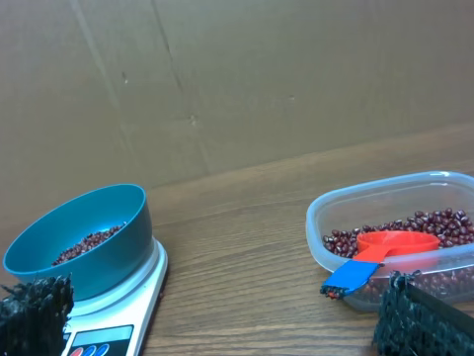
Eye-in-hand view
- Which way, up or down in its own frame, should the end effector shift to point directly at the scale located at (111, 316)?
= down
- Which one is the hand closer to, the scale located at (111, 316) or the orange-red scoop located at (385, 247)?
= orange-red scoop
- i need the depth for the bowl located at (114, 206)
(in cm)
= 44.7
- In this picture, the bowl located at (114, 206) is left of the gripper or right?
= left
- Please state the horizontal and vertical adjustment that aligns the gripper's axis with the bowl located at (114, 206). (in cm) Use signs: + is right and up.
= [-16.2, -15.2]
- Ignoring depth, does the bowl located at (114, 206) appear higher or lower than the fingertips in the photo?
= higher
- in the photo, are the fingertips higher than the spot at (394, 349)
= yes
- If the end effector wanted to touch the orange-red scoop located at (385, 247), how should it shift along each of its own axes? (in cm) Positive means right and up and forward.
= [12.4, -8.5, 13.6]
